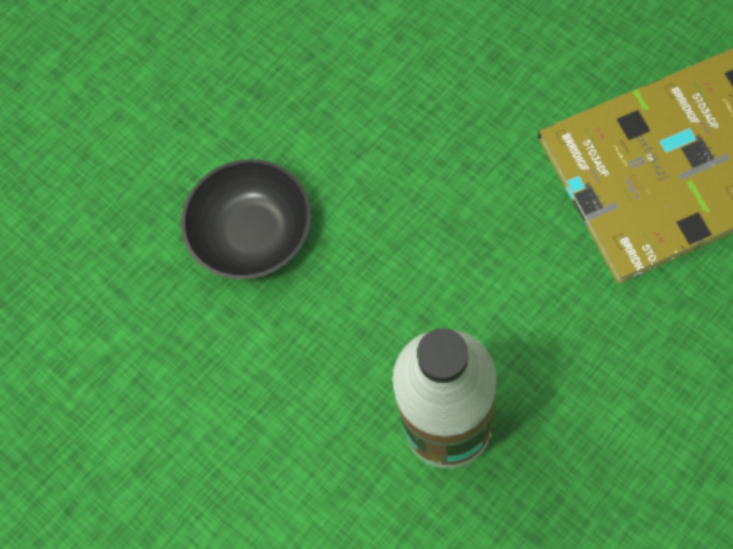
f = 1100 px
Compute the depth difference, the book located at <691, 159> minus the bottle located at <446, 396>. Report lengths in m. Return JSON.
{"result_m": 0.201}
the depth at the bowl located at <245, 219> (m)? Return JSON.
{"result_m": 0.892}
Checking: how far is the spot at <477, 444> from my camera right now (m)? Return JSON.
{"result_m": 0.768}
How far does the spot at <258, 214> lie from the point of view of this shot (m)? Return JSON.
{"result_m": 0.892}
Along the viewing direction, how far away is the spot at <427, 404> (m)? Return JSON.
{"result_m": 0.673}
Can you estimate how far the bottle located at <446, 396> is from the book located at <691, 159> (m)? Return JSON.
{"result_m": 0.335}
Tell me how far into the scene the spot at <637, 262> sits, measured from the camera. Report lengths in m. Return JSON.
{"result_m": 0.840}
